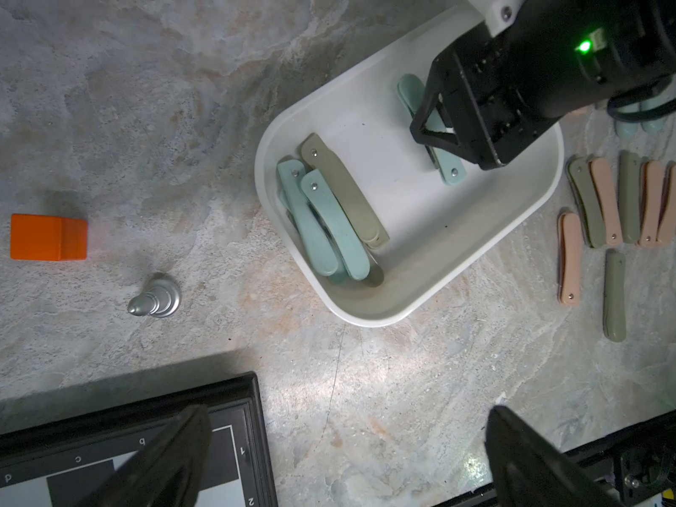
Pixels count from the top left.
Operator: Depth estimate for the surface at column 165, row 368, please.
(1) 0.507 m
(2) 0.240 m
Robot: (2) 0.240 m
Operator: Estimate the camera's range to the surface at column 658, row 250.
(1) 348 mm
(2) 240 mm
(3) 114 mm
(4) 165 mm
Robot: (1) 348 mm
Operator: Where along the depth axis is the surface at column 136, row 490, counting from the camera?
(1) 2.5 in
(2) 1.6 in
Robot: (1) 2.5 in
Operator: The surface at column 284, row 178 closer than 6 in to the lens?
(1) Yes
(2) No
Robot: (2) No
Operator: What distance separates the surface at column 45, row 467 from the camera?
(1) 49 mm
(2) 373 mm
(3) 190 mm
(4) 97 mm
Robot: (3) 190 mm
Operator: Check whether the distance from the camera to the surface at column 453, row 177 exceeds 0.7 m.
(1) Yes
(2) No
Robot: (2) No
